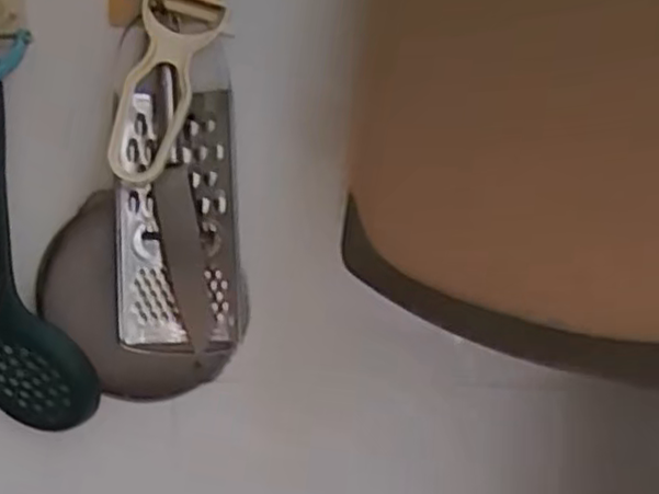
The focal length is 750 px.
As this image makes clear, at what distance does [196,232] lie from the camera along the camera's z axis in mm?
486

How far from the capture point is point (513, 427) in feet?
1.805

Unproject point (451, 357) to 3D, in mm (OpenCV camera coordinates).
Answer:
(84, 79, 552)

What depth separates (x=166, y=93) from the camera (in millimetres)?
483

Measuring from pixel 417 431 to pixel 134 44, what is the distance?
1.141 ft

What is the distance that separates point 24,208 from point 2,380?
157 millimetres

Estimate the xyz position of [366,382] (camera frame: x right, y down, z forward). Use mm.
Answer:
(26, 103, 580)

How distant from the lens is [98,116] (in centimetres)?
53.2

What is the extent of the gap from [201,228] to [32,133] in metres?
0.179

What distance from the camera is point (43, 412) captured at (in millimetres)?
509

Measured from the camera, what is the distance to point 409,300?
38.1cm

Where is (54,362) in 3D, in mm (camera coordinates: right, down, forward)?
(-185, 78, 482)

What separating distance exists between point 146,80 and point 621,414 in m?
0.379

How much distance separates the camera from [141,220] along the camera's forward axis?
477 mm

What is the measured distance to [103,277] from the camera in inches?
19.47

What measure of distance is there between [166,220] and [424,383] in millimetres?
227

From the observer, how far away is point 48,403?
1.649ft
